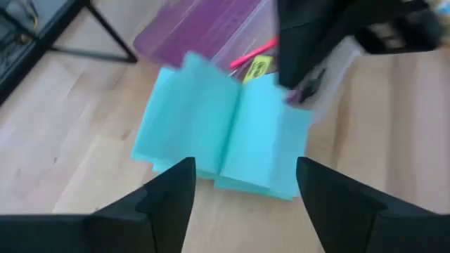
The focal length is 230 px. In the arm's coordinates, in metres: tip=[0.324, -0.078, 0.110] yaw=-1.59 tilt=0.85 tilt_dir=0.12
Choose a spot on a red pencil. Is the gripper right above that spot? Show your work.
Red pencil: pixel (252, 52)
Where the gripper would land: (257, 208)
Error right in the picture ≈ 0.006 m (measured parallel to the ground, though from here the point appears left of the landing spot)
Error up in the picture ≈ 0.188 m
Picture right, in the arm's axes = (cos(yaw), sin(yaw)) = (cos(-1.59), sin(-1.59)) = (-0.019, -1.000)
Picture up, in the arm's axes = (-sin(yaw), cos(yaw)) = (1.000, -0.019)
Move = error right × picture right + error up × picture up = 0.006 × (-0.019, -1.000) + 0.188 × (1.000, -0.019) = (0.188, -0.010) m
Target = tip + move = (0.324, -0.078) + (0.188, -0.010) = (0.512, -0.088) m
Distance to move = √(0.188² + (-0.010)²) = 0.188 m
Lined up (within 0.02 m)? 0.188 ≥ 0.02, so no
